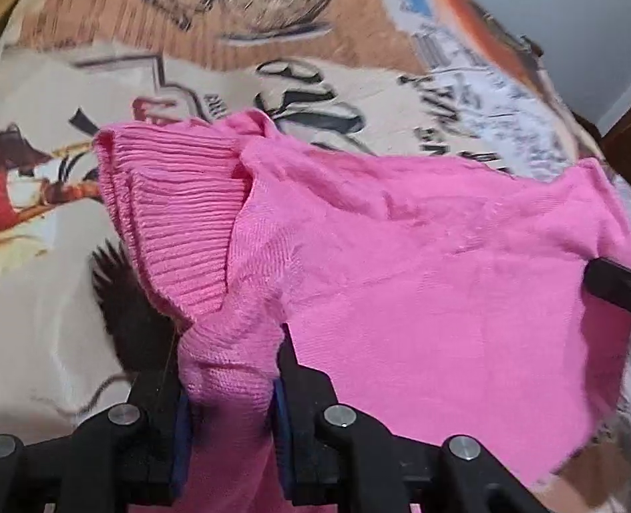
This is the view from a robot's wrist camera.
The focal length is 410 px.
Comparing how far the point at (523, 451) and the point at (142, 236) are from the camera, the farther is the point at (523, 451).
Out of the point at (41, 273) and the point at (154, 467), the one further from the camera is the point at (41, 273).
From the point at (142, 236) to the point at (24, 296) it is 0.089 m.
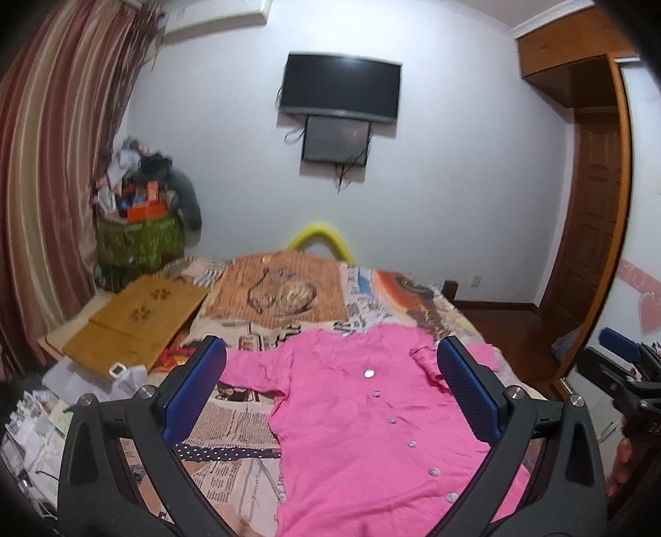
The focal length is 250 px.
Comparing how far the point at (498, 305) and the point at (179, 277) are from the camera, the farther is the point at (498, 305).
Out of the point at (305, 358) and the point at (154, 248), the one further from the camera is the point at (154, 248).
From the point at (305, 358) to the point at (498, 305) it is 2.116 m.
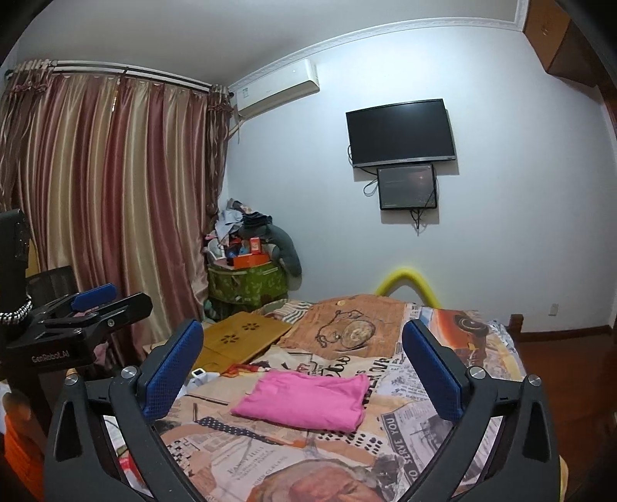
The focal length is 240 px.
Comparing how far the point at (243, 263) and the point at (402, 159) are from the camera, the farther is the point at (243, 263).
Out of the point at (266, 68) and the point at (147, 243), the one further from the camera is the point at (266, 68).
From the point at (388, 281) to the point at (147, 243) it is 1.796 m.
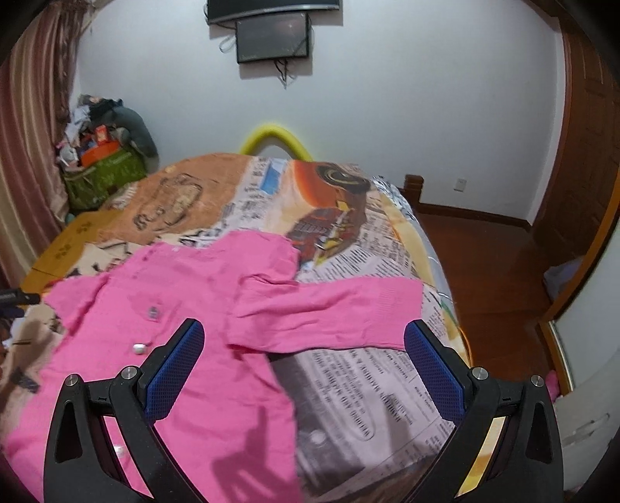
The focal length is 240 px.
Comparing how far the point at (244, 165) and the point at (265, 408) are from the camera, the farther is the point at (244, 165).
Out of the point at (128, 337) and the point at (341, 382), the one further from the camera is the point at (128, 337).
From the point at (341, 382) to the point at (128, 337) it is 0.245 m.
